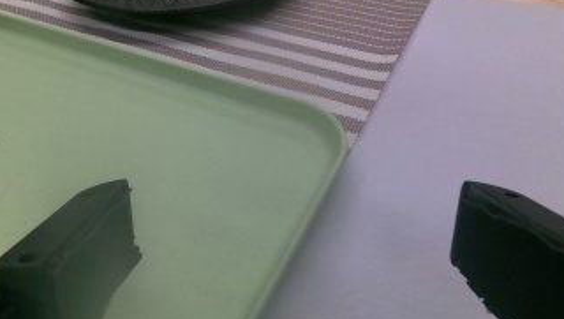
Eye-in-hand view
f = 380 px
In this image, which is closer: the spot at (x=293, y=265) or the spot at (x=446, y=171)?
the spot at (x=293, y=265)
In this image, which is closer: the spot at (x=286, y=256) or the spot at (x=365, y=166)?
the spot at (x=286, y=256)
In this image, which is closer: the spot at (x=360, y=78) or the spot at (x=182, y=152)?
the spot at (x=182, y=152)
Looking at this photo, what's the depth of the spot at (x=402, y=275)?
about 0.152 meters
